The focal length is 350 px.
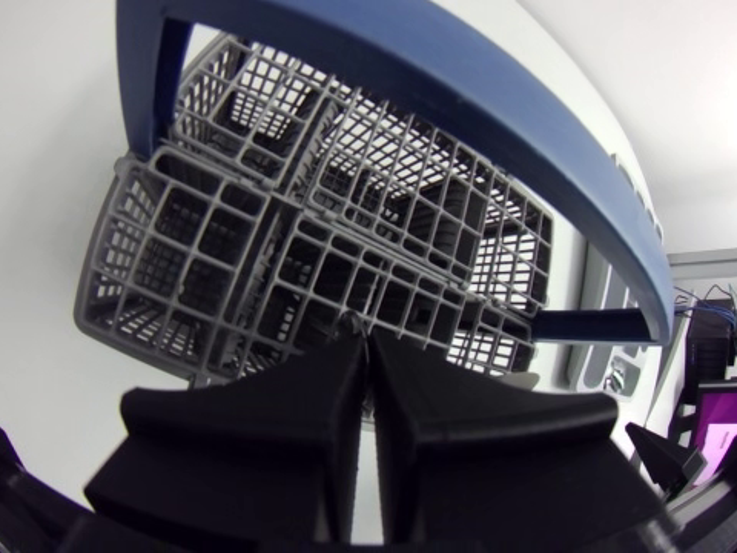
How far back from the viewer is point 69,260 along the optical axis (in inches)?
6.75

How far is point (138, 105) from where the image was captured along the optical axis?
6.4 cm

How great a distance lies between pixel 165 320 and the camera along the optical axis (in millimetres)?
104

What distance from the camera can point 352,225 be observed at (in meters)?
0.134

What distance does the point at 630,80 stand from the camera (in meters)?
0.476

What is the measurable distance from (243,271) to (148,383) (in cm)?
14.6

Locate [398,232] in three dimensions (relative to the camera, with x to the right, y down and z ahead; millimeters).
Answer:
(13, -18, 146)

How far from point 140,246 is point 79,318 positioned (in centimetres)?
3.5

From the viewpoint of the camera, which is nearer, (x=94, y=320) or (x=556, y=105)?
(x=556, y=105)

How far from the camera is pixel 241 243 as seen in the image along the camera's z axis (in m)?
0.117

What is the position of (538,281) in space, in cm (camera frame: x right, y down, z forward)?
(10.6, 0.5, 20.0)

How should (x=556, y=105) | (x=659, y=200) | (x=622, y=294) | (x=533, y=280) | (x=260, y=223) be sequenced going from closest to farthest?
1. (x=556, y=105)
2. (x=260, y=223)
3. (x=533, y=280)
4. (x=622, y=294)
5. (x=659, y=200)

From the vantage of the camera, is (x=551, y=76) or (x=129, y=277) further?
(x=551, y=76)

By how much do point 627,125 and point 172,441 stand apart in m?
0.925

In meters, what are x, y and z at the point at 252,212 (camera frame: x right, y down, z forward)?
(-0.043, -0.023, 0.122)

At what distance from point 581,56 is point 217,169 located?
719 millimetres

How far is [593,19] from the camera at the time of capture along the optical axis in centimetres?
39.1

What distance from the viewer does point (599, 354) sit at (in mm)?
426

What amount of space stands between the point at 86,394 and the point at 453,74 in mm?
270

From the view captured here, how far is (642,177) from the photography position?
0.628 metres

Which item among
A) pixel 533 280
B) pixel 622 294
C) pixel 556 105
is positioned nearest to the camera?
pixel 556 105

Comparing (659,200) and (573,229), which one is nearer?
(573,229)

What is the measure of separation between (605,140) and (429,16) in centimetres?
69.7
